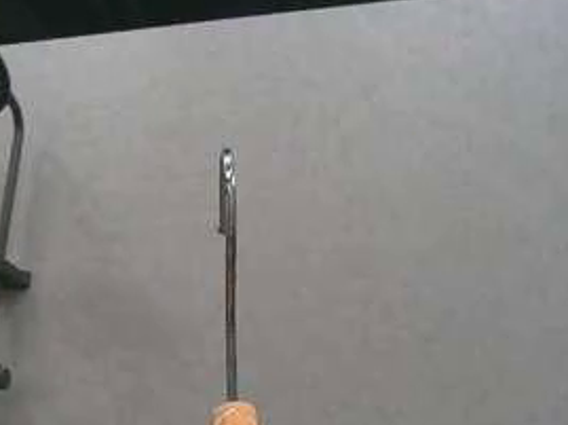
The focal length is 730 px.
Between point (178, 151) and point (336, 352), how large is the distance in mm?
439

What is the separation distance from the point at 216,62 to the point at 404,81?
324mm

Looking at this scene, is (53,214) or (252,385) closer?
(252,385)

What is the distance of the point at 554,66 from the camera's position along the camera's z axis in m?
1.21

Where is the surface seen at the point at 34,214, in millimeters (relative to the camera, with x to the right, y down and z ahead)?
(-434, 2, 1244)

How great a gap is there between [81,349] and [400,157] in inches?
23.03

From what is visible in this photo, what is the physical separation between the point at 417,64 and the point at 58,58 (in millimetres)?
647

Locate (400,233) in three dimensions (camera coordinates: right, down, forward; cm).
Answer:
(17.1, 3.3, 112.6)

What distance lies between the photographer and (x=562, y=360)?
3.324ft

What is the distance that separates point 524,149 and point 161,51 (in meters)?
0.64

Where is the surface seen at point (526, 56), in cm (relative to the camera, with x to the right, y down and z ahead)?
(37.9, -24.4, 122.6)

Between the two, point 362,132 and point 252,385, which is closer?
point 252,385

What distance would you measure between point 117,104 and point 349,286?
0.54 metres

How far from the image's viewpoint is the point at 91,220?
4.000ft

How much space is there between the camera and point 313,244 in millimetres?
1138

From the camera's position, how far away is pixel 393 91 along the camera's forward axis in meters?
1.23

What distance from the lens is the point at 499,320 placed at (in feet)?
3.44

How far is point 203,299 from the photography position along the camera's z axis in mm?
1128

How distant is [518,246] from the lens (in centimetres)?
109.0

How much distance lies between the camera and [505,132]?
1174 millimetres

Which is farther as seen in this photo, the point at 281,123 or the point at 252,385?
the point at 281,123
